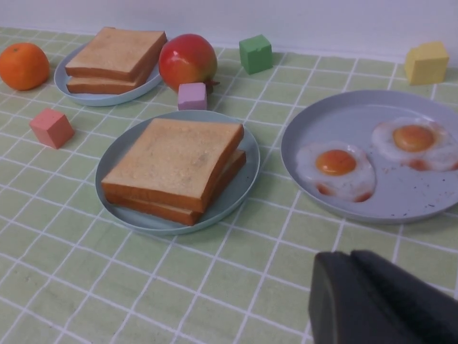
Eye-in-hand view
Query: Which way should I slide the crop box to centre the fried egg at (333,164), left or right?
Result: right
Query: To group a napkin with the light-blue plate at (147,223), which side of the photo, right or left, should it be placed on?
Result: left
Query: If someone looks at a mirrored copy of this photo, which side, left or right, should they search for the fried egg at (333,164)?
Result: left
